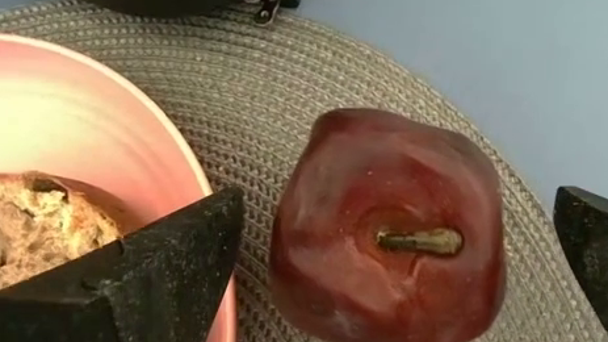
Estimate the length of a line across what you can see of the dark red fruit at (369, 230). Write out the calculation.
Actual size: about 5.2 cm
Endpoints: (279, 208), (504, 264)
Size in the image = sqrt((504 - 279)^2 + (264 - 208)^2) = 232 px
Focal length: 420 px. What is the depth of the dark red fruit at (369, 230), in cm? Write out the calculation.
Distance from the camera = focal length * actual size / size in the image = 420 * 5.2 / 232 = 9.4 cm
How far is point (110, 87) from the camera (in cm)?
14.6
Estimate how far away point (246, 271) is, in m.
0.152
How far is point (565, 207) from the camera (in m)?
0.100
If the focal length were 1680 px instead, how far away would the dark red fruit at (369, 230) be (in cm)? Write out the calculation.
Distance from the camera = focal length * actual size / size in the image = 1680 * 5.2 / 232 = 37.7 cm
